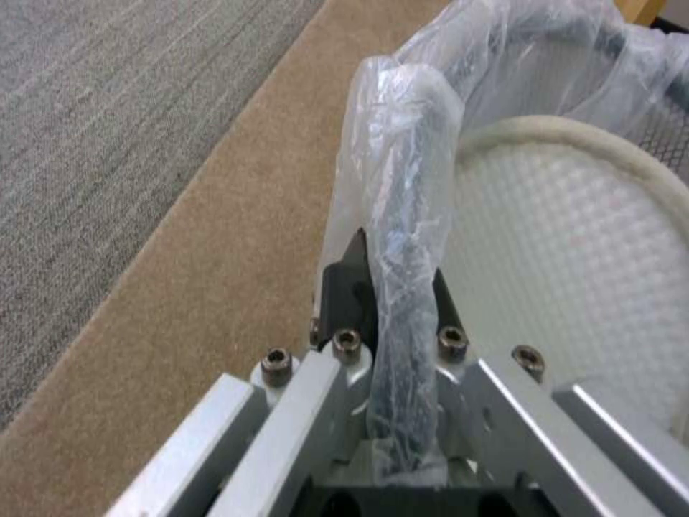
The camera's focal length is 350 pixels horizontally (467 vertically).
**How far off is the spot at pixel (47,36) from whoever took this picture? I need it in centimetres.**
56.7 centimeters

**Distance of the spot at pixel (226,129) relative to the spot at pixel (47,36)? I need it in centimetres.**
32.6 centimeters

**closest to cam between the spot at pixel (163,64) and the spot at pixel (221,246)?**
the spot at pixel (221,246)

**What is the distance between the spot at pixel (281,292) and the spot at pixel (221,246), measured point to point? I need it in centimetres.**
9.1 centimeters

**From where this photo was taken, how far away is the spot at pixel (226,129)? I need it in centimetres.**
54.4 centimeters

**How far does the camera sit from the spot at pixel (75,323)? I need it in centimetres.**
36.8 centimeters

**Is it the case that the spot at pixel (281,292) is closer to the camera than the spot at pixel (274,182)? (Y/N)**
Y

